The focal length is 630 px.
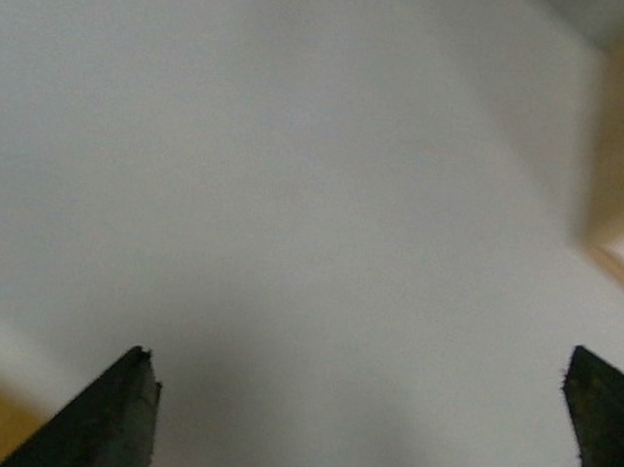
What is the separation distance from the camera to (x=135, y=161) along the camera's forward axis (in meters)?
0.255

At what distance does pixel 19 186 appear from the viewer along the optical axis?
8.64 inches

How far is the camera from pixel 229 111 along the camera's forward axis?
0.998ft

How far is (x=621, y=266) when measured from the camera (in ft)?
1.187

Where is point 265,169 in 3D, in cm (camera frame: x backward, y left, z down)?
(-29.4, 2.2, -3.0)

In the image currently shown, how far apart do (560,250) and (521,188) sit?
0.048 metres

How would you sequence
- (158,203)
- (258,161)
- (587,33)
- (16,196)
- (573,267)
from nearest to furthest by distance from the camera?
(16,196), (158,203), (258,161), (573,267), (587,33)

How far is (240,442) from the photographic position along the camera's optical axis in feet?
0.680

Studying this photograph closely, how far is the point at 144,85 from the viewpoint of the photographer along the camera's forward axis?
0.932ft

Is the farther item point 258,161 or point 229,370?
point 258,161

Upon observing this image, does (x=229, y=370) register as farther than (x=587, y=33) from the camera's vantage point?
No

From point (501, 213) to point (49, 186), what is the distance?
0.261 m

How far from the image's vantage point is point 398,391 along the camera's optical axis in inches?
10.15

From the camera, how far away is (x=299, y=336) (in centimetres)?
24.8

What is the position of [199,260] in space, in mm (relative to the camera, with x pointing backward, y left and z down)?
(-243, 44, 10)

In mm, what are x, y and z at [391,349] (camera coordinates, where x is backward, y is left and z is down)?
(-270, -34, 50)

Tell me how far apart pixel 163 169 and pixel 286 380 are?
0.101 meters

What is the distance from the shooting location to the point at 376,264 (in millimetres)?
296

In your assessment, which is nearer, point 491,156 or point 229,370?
point 229,370

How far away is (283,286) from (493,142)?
22.9cm

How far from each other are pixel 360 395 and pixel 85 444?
0.601 ft

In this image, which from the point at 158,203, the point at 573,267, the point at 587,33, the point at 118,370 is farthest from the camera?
the point at 587,33

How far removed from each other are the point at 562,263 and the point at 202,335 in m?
0.249
